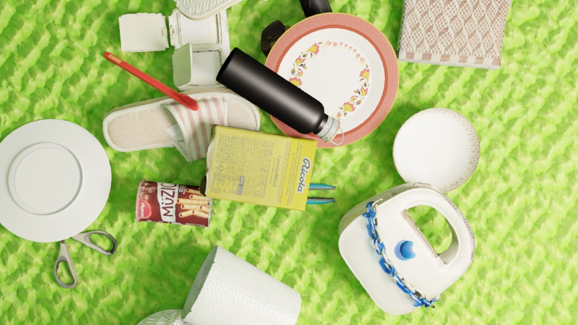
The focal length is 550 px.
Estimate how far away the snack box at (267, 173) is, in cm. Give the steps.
Edge pixels: (206, 157), (311, 175)
Actual size across the line of sight ≈ 17.4 cm
Size in pixels = sqrt((311 - 206)^2 + (175 - 157)^2) = 107 px
Depth = focal length * actual size / size in pixels = 550 * 17.4 / 107 = 89.4 cm
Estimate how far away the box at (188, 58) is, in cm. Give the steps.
Edge pixels: (120, 47), (231, 48)
Actual size across the line of sight ≈ 18.0 cm
Size in pixels = sqrt((231 - 120)^2 + (48 - 47)^2) = 111 px
Depth = focal length * actual size / size in pixels = 550 * 18.0 / 111 = 89.2 cm
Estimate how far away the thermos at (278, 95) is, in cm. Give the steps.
Edge pixels: (224, 62), (336, 133)
Actual size across the line of sight ≈ 21.5 cm
Size in pixels = sqrt((336 - 224)^2 + (133 - 62)^2) = 133 px
Depth = focal length * actual size / size in pixels = 550 * 21.5 / 133 = 88.9 cm
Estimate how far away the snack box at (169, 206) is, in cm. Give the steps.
Edge pixels: (135, 200), (211, 208)
Actual size across the line of sight ≈ 12.6 cm
Size in pixels = sqrt((211 - 135)^2 + (208 - 200)^2) = 76 px
Depth = focal length * actual size / size in pixels = 550 * 12.6 / 76 = 91.2 cm
